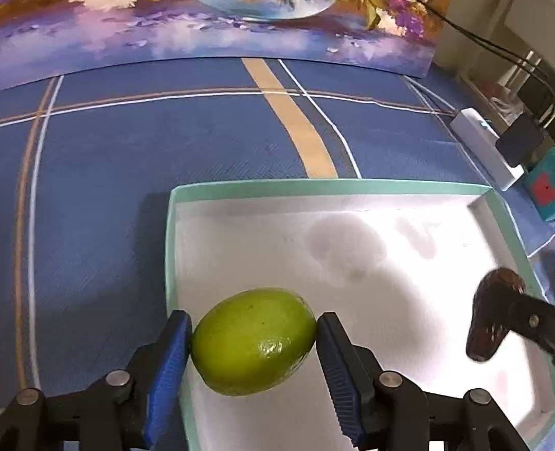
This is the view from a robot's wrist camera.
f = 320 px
Weighing point (157, 317) against point (150, 35) for camera distance, the nearer is point (157, 317).
Point (399, 98) lies at roughly 353 mm from the camera.
Relative to the camera, point (366, 157) sits at a depth of 256 mm.
The camera sees point (502, 359) at a depth of 193 mm.
In camera coordinates, point (51, 111) has a depth of 203 mm.
The distance between the lens and point (441, 282) is 214 mm.
